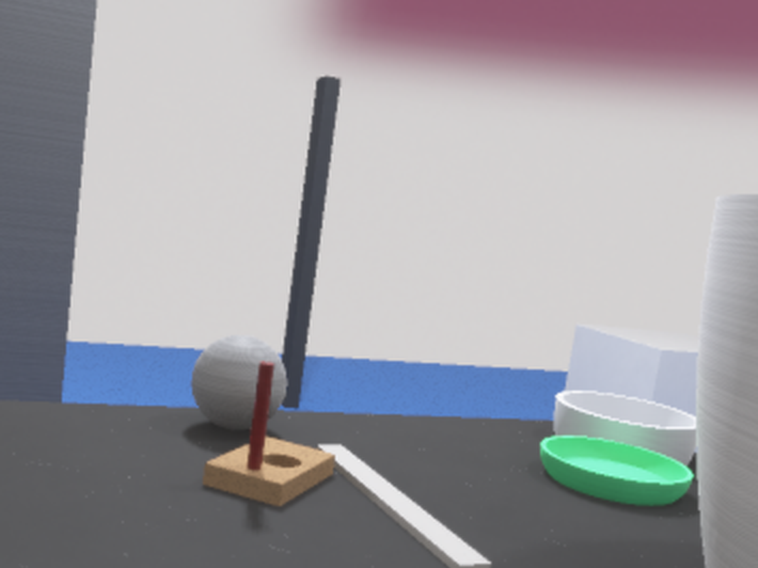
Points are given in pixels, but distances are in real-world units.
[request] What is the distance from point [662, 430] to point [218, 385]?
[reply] 13.0 inches
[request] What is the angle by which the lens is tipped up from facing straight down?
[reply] 85°
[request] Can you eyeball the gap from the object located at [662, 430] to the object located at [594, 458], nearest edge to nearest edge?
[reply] 0.2 inches
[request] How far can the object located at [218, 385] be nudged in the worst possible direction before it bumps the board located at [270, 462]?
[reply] 1.2 inches
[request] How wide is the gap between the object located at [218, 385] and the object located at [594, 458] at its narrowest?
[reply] 7.2 inches
